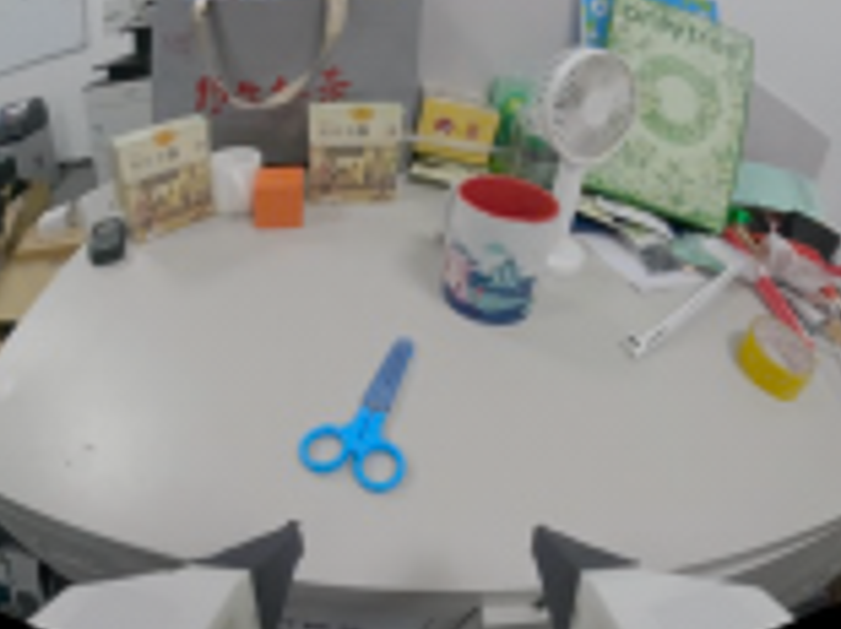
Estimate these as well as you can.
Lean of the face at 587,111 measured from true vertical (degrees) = 0
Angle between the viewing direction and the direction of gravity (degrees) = 51
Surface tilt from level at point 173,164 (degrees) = 89
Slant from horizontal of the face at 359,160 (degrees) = 89
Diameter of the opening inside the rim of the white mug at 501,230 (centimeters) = 7.7
